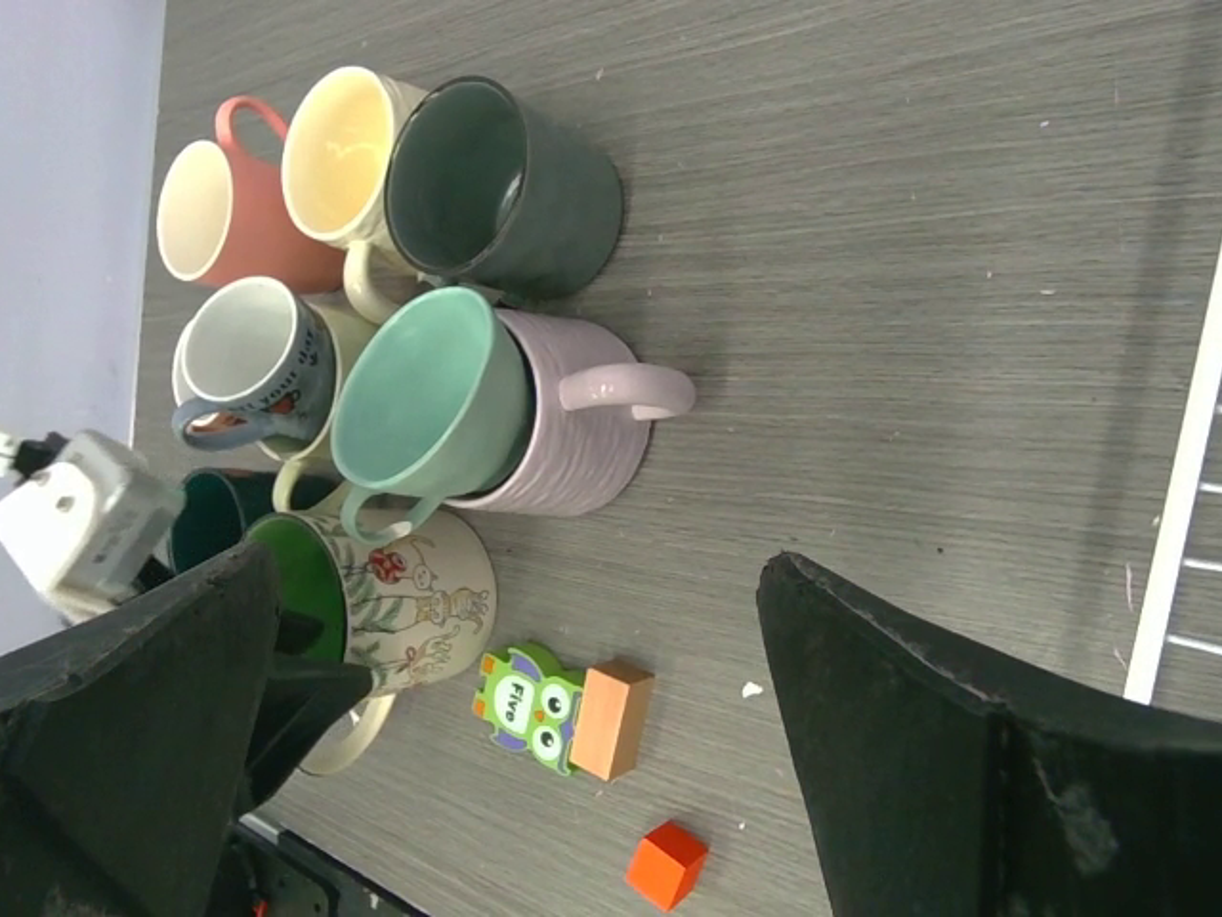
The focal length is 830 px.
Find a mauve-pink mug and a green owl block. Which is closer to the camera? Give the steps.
Mauve-pink mug: pixel (606, 392), depth ~ 33.9 cm
Green owl block: pixel (527, 702), depth ~ 43.2 cm
Depths: 33.9 < 43.2
Closer to the camera: mauve-pink mug
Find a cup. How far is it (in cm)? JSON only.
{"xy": [230, 237], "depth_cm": 46.3}
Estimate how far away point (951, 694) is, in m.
0.083
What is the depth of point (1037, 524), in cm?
30.9
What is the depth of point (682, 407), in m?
0.364
